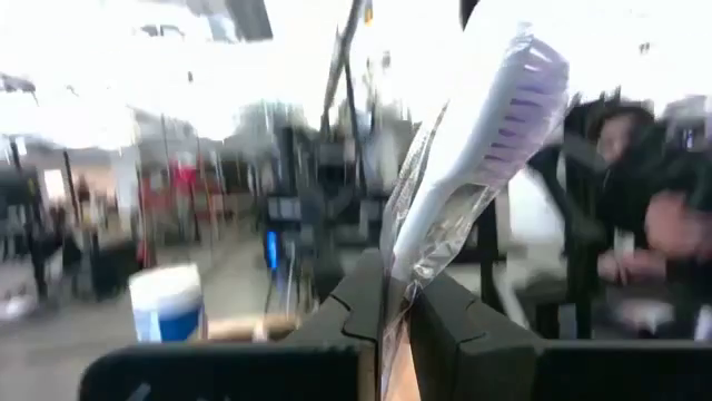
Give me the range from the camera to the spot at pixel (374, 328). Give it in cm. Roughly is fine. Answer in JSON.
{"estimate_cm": 6}
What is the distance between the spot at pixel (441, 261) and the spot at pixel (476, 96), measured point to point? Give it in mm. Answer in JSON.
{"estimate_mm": 39}
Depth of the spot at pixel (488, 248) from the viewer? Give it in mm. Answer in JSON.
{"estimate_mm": 813}
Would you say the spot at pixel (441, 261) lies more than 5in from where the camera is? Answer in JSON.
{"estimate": false}
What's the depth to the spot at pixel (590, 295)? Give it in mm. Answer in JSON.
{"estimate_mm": 876}
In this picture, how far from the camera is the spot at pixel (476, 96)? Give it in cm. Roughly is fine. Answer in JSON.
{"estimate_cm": 7}
